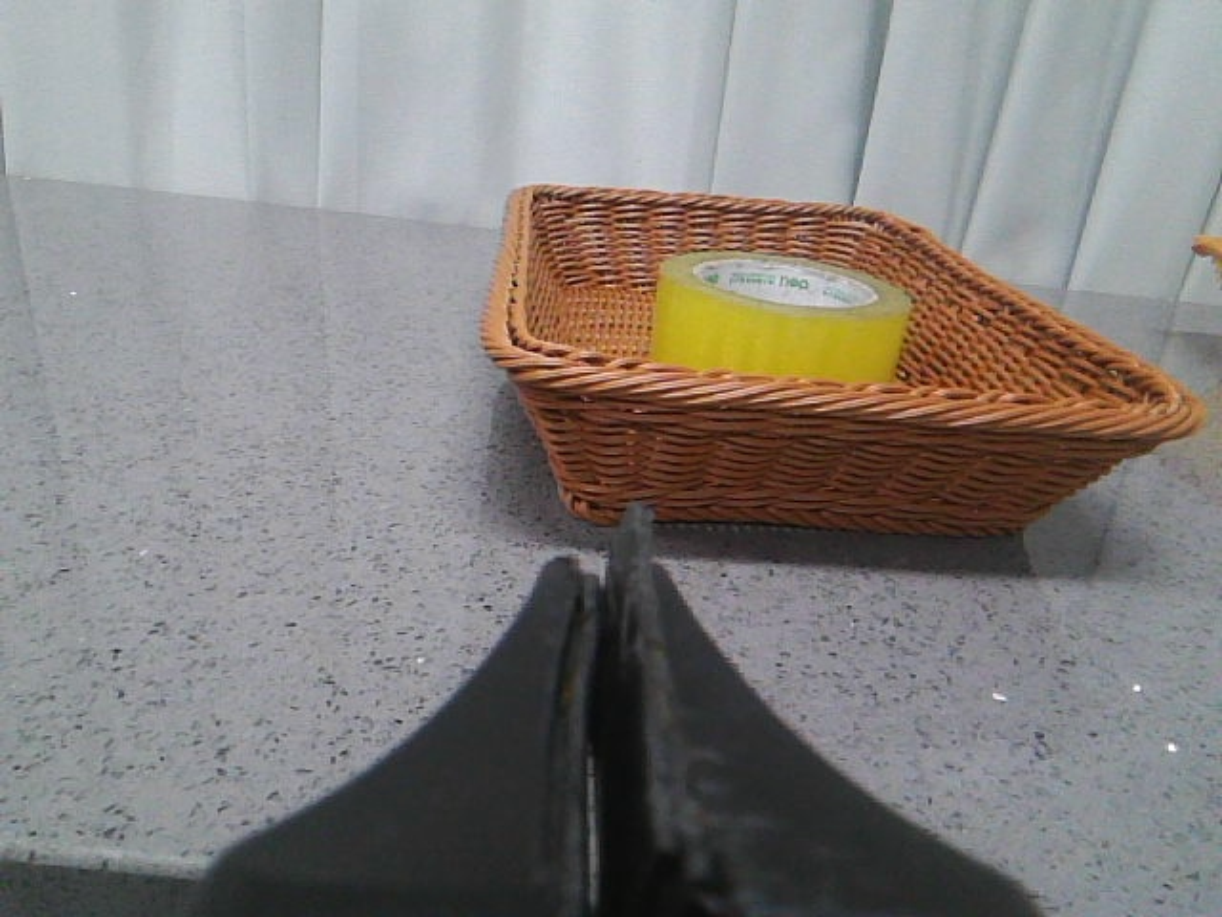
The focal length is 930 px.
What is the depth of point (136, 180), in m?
0.762
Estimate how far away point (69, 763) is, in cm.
20.7
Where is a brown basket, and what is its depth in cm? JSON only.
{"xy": [823, 411], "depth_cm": 28.1}
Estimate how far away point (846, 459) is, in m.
0.304
